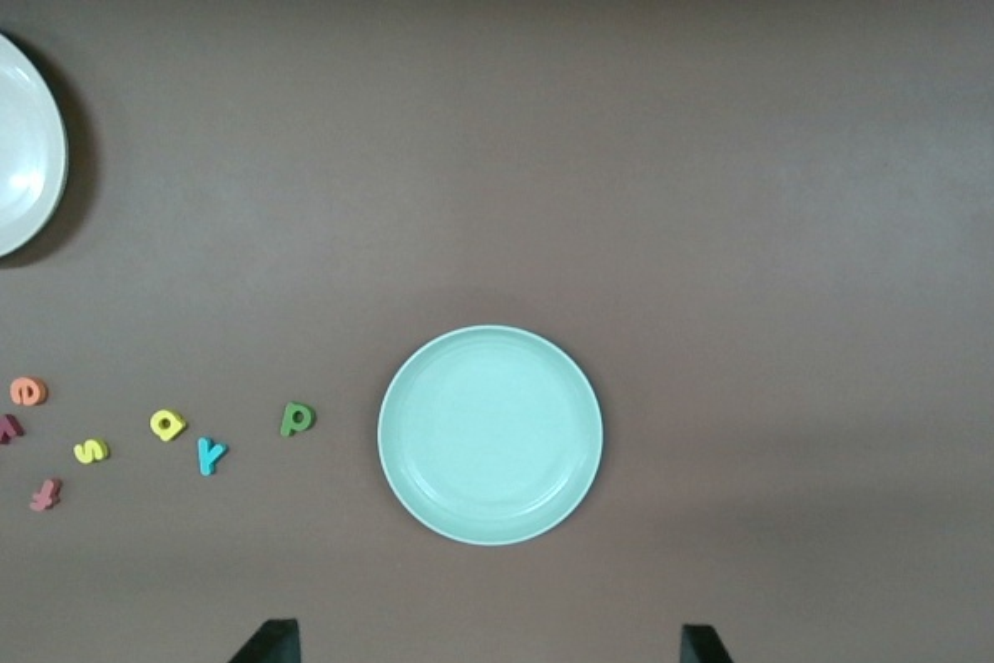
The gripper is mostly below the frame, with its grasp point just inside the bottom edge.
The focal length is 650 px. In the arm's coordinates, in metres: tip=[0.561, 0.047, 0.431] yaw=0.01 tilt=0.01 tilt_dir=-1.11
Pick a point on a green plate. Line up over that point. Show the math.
Green plate: at (491, 416)
Spot straight below the gripper: (519, 408)
Error right in the image ≈ -0.025 m
Error up in the image ≈ -0.008 m
Image right, in the arm's axes = (cos(yaw), sin(yaw)) = (cos(0.01), sin(0.01)) = (1.000, 0.010)
Image up, in the arm's axes = (-sin(yaw), cos(yaw)) = (-0.010, 1.000)
Move = error right × image right + error up × image up = -0.025 × (1.000, 0.010) + (-0.008) × (-0.010, 1.000) = (-0.025, -0.008) m
New position = tip + move = (0.561, 0.047) + (-0.025, -0.008) = (0.536, 0.039) m
Length of the move = √((-0.025)² + (-0.008)²) = 0.026 m
Lined up before the move (within 0.02 m)? 0.026 ≥ 0.02, so no
